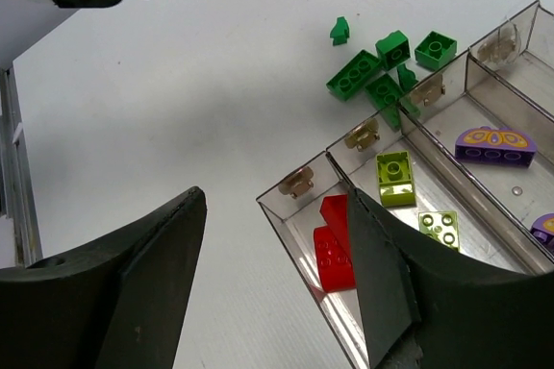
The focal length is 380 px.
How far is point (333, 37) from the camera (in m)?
0.477
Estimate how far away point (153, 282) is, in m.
0.094
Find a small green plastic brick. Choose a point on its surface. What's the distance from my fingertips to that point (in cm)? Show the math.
Where the fingertips would meet: at (275, 196), depth ≈ 14.9 cm
Small green plastic brick: at (397, 187), depth ≈ 35.4 cm
Ahead = object depth - fingertip depth = 35.4 - 14.9 = 20.5 cm
Right of the fingertips ≈ 10.6 cm
Down from the fingertips ≈ 1.5 cm
Straight-line distance = sqrt(ahead^2 + right^2 + down^2) = sqrt(20.5^2 + 10.6^2 + 1.5^2) = 23.1 cm
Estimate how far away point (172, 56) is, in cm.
59.8
